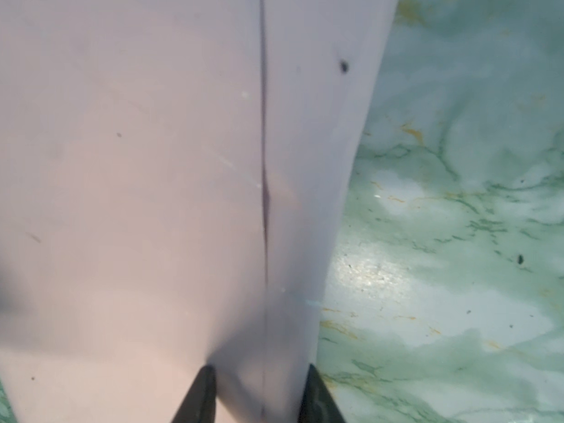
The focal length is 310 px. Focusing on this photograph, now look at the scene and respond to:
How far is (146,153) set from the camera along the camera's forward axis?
0.068m

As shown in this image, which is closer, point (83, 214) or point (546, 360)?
point (83, 214)

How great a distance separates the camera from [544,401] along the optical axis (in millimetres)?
161

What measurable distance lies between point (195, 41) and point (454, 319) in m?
0.160

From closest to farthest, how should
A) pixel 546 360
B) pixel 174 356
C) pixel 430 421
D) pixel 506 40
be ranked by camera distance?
pixel 174 356 → pixel 506 40 → pixel 546 360 → pixel 430 421

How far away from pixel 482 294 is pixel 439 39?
0.344 feet

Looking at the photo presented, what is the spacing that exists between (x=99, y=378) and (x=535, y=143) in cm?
18.0

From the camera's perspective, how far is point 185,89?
0.205 ft

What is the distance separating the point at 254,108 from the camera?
6.1 centimetres

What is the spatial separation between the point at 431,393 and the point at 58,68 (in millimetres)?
205

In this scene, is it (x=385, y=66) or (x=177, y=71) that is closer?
(x=177, y=71)

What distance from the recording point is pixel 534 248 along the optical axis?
14.1cm

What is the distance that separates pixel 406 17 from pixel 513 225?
0.296 ft

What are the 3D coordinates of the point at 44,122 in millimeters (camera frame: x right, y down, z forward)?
(-60, -21, 70)

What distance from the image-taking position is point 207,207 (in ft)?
0.234

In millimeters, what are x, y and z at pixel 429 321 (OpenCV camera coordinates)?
(71, 50, 160)

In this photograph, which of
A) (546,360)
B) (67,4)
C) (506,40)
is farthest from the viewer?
(546,360)

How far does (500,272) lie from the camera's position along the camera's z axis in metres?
0.147

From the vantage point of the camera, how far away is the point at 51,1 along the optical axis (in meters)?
0.061

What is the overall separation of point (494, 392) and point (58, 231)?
20.2 centimetres

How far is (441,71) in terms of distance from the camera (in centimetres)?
12.5

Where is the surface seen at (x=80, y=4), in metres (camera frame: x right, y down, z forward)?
(-0.043, -0.041, 0.060)

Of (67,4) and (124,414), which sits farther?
(124,414)
